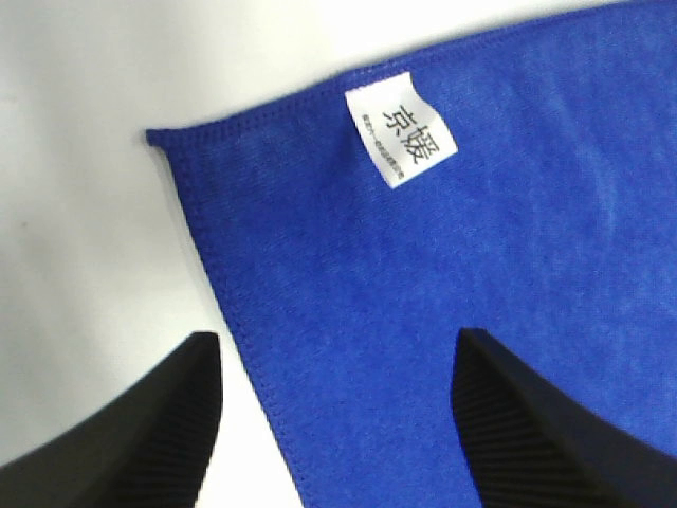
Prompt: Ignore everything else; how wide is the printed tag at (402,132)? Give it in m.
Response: Probably around 0.025 meters.

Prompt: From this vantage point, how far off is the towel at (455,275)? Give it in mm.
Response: That's 204 millimeters.

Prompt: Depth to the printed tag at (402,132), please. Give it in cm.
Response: 17.0 centimeters, roughly.

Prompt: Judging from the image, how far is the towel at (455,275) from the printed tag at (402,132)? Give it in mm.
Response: Looks like 65 millimeters.

